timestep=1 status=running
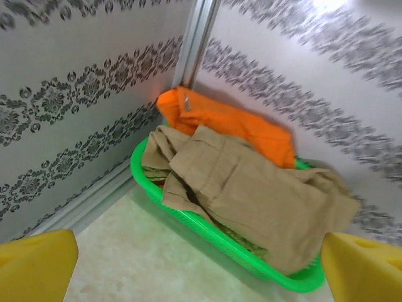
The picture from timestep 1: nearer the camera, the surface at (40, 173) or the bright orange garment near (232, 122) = The surface at (40, 173)
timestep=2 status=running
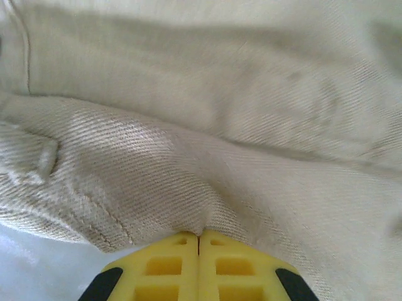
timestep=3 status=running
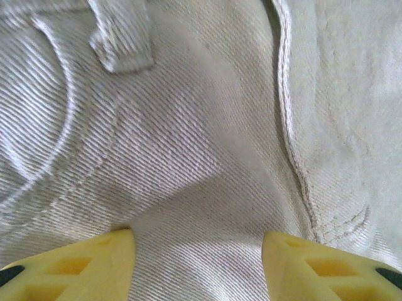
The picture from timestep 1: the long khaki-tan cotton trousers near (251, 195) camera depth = 43.7 centimetres
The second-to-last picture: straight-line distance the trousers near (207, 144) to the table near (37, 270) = 9.5 centimetres
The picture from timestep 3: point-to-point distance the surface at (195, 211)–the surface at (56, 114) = 5.4 centimetres
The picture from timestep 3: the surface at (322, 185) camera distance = 10.7 centimetres
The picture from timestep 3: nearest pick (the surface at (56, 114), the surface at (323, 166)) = The surface at (56, 114)
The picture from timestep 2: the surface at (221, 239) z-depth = 8.1 centimetres
